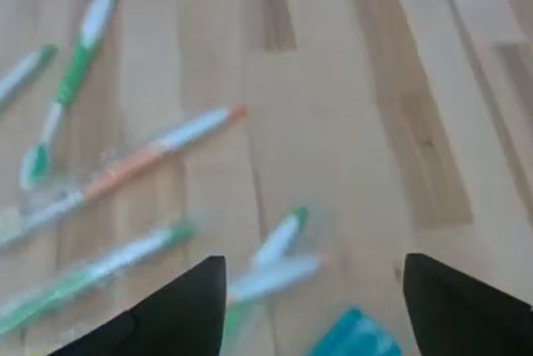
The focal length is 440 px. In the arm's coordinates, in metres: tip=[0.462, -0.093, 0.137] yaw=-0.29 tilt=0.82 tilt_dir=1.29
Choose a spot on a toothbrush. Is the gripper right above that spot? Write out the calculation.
Toothbrush: pixel (34, 173)
Spot straight below the gripper: (303, 348)
Offset right in the picture ≈ -0.170 m
Offset up in the picture ≈ 0.104 m
Picture right, in the arm's axes = (cos(yaw), sin(yaw)) = (cos(-0.29), sin(-0.29)) = (0.958, -0.286)
Picture up, in the arm's axes = (-sin(yaw), cos(yaw)) = (0.286, 0.958)
Move = offset right × picture right + offset up × picture up = -0.170 × (0.958, -0.286) + 0.104 × (0.286, 0.958) = (-0.133, 0.148) m
New position = tip + move = (0.462, -0.093) + (-0.133, 0.148) = (0.329, 0.055) m
Distance to move = √((-0.133)² + 0.148²) = 0.199 m
Lined up (within 0.02 m)? 0.199 ≥ 0.02, so no
